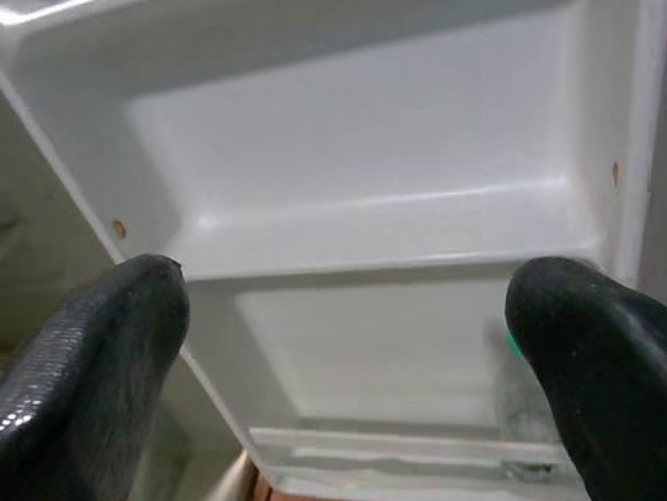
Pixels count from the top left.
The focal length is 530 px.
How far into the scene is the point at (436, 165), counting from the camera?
15.6 in

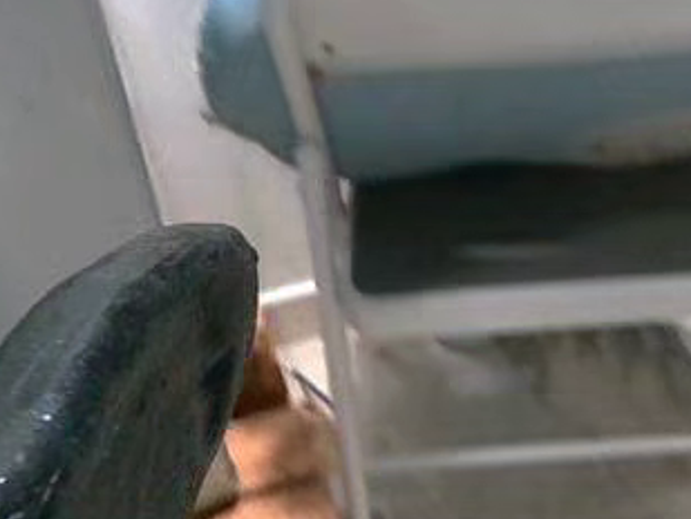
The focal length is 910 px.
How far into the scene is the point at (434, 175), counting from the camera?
33.4 in

